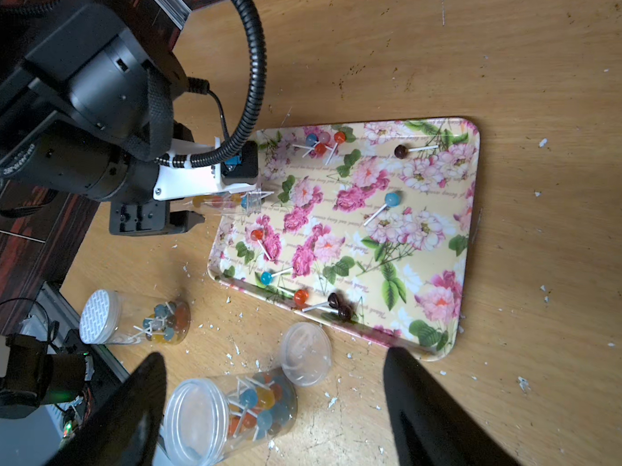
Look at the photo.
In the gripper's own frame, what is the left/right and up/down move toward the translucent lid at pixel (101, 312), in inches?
7.4 inches left, 6.6 inches down
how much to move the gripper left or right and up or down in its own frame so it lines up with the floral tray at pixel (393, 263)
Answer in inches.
4.6 inches right, 3.8 inches down
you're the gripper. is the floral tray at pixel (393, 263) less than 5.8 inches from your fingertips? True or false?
false
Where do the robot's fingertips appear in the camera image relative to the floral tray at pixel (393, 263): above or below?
below
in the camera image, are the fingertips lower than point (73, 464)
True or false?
false
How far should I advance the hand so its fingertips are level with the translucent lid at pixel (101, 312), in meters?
0.177 meters
